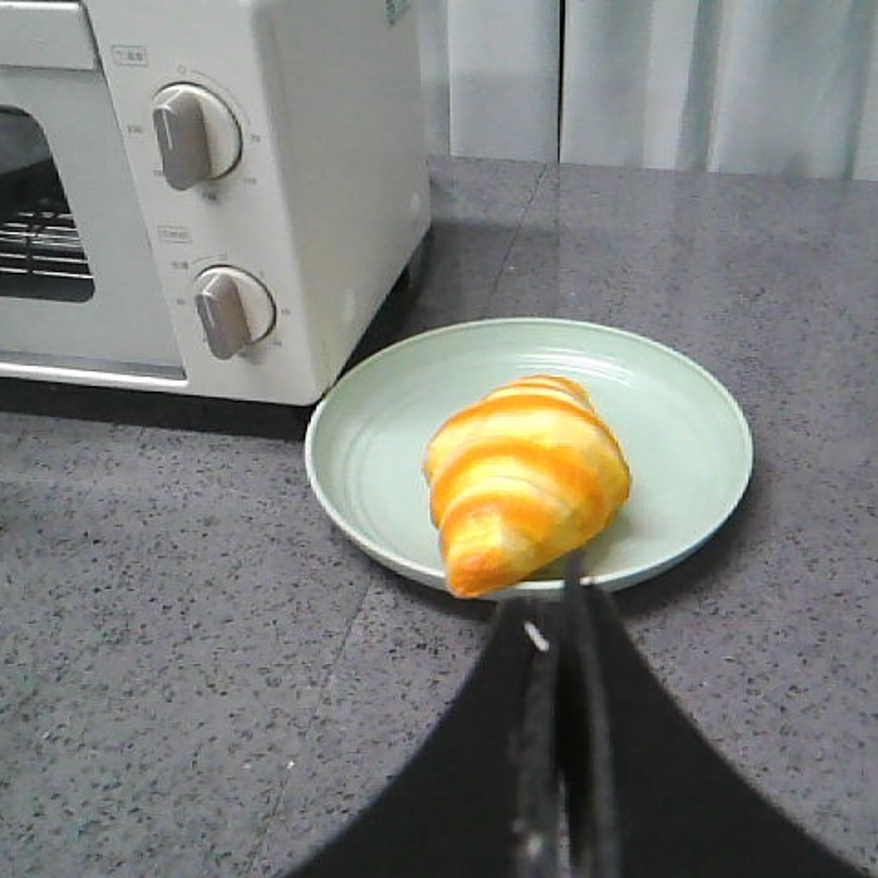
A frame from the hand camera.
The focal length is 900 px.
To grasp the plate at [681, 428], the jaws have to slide right.
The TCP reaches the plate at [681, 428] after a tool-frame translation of 0.063 meters to the right, 0.085 meters down and 0.305 meters forward.
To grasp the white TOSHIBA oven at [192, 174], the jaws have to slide left.
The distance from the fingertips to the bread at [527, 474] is 0.211 meters.
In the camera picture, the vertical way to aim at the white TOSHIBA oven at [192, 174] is up.
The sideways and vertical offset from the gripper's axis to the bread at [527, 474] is 0.009 meters to the left and 0.063 meters down.
